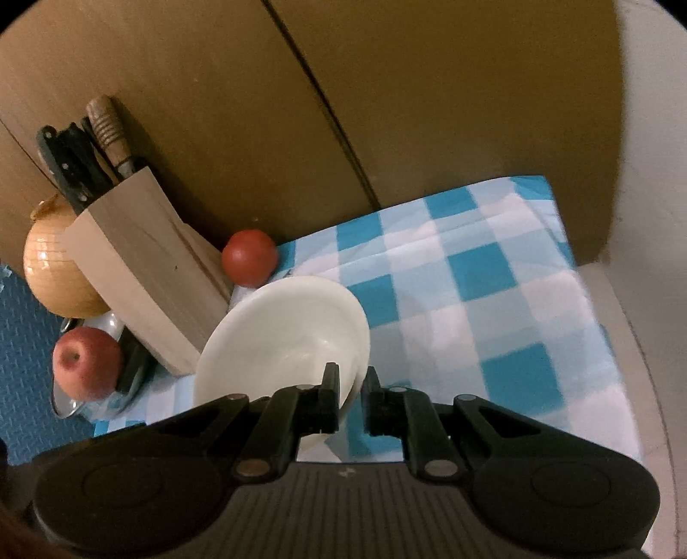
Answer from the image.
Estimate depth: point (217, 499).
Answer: 0.043 m.
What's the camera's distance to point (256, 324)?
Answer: 0.192 m.
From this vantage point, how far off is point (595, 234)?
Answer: 0.415 m.
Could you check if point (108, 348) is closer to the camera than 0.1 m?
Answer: No.
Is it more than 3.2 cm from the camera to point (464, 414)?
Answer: Yes.
